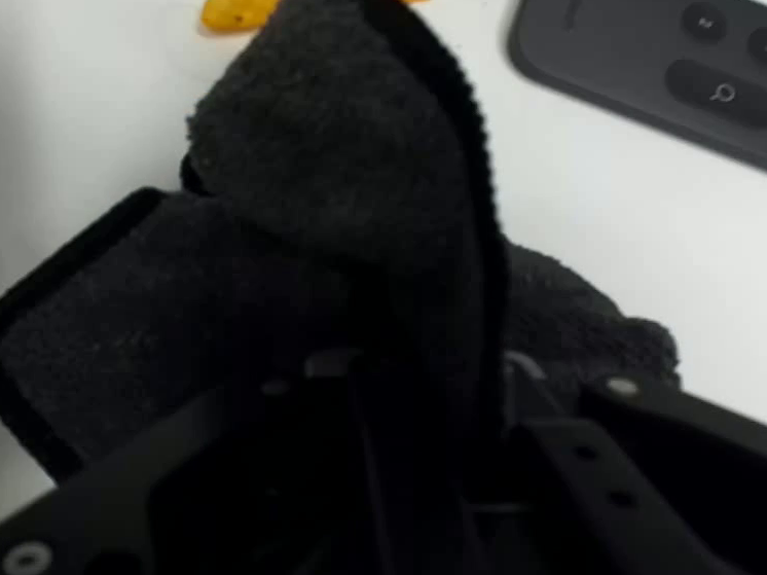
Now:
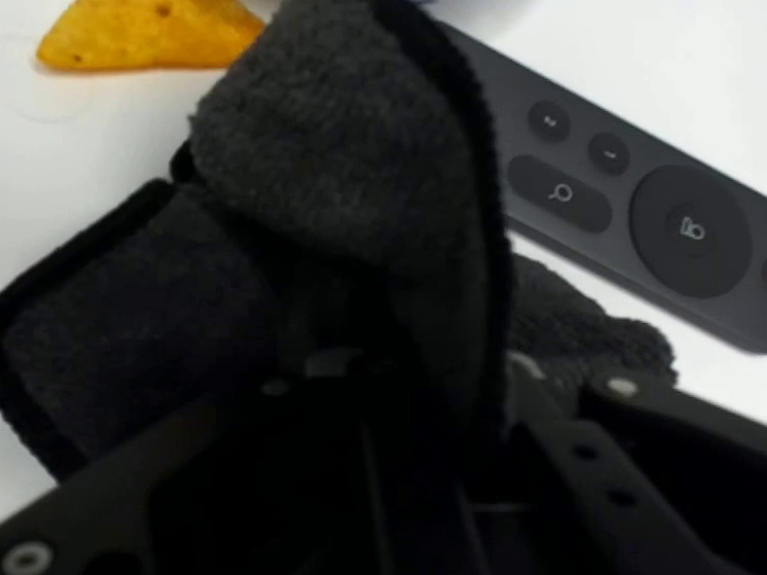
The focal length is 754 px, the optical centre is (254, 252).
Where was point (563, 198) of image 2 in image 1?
[726, 97]
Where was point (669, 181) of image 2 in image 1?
out of view
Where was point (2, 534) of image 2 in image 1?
on the gripper
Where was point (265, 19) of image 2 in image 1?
out of view
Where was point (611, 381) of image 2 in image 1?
on the gripper
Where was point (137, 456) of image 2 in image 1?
on the gripper
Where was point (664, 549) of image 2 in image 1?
on the gripper
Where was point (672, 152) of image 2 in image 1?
out of view
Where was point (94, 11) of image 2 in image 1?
out of view
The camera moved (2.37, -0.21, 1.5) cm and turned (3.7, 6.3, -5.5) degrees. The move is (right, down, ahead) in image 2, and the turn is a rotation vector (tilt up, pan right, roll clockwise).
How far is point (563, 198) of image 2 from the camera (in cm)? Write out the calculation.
In image 1: (726, 97)
Lens distortion: small
Without the rotation = (726, 97) rotated by (-3.7, -6.3, 5.5) degrees = (623, 194)
Parallax in x = 623 − 563 = 60 px
Pixels from centre = 623 − 254 = 369 px
Depth = (focal length × move right − pixels from centre × move ahead) / parallax = (754 × 2.37 − 369 × 1.5) / 60 = (1786.98 − 553.5) / 60 = 1233.48 / 60 = 20.6 cm
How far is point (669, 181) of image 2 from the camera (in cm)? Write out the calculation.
In image 1: out of view, so can't triangulate
Depth ≈ 21.9 cm
